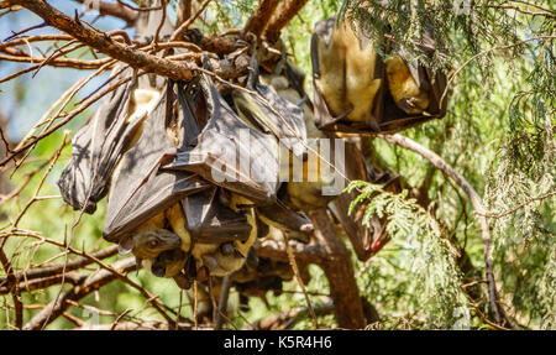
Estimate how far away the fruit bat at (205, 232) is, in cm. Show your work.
Endpoints: (167, 219), (257, 219)
Physical span ≈ 30.8 cm
Apparent span = 257 - 167 = 90 px
Focal length ≈ 670 px
Distance from the camera = focal length · physical span / apparent span = 670 · 30.8 / 90 = 229.3 cm
